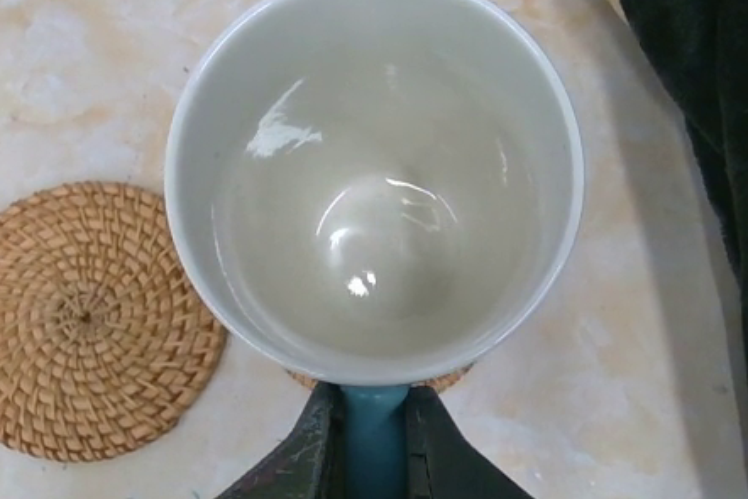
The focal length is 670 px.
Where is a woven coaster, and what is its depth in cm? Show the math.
Pixel: (77, 340)
Edge pixels: (12, 206), (128, 451)
Size in pixels = √((128 − 12)² + (451 − 206)²) = 271 px
Physical size ≈ 10.6 cm
Distance = focal length × physical size ÷ size in pixels = 670 × 10.6 ÷ 271 = 26.2 cm
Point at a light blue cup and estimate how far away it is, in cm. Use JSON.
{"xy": [374, 153], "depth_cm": 15.5}
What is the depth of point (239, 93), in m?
0.14
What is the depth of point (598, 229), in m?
0.27
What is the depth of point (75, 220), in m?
0.25
